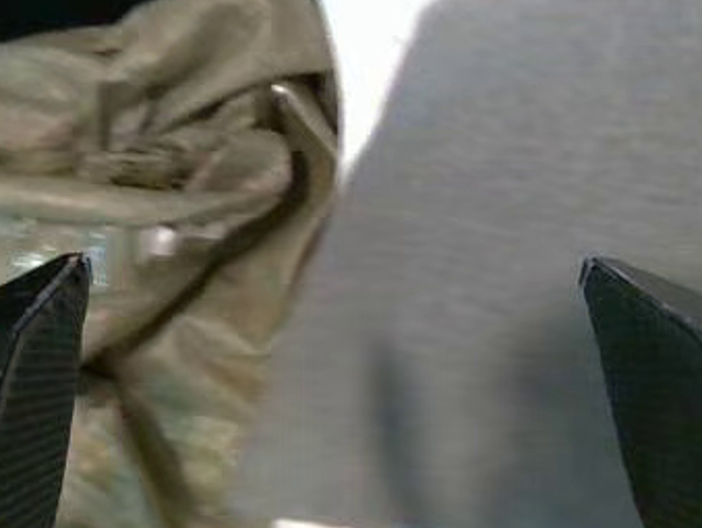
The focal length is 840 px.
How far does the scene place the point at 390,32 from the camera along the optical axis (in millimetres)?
429

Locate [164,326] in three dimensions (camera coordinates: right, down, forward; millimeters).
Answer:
(-138, 46, 618)

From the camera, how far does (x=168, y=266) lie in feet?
1.858

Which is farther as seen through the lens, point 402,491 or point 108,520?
point 108,520

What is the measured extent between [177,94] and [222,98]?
0.113 ft

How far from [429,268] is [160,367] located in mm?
356

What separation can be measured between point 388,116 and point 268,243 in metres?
0.224

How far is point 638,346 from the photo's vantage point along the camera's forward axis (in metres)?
0.105

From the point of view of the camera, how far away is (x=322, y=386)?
1.144 ft

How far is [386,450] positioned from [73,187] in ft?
0.971

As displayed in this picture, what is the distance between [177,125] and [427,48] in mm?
241

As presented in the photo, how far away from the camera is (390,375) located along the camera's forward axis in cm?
32.6

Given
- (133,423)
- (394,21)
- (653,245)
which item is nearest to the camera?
(653,245)

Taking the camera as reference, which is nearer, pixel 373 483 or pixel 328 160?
pixel 373 483

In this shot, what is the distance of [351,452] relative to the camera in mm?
334

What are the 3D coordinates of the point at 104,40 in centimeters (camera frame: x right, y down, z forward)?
(-18.7, -16.9, 61.0)

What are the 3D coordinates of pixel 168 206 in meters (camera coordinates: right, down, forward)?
(-0.117, -0.037, 0.531)

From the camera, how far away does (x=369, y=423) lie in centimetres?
33.0

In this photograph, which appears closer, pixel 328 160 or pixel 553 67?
pixel 553 67

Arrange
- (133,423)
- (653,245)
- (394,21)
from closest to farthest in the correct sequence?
(653,245)
(394,21)
(133,423)

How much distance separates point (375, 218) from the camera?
0.359 m

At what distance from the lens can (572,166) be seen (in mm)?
304

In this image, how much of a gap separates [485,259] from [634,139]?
6.6cm
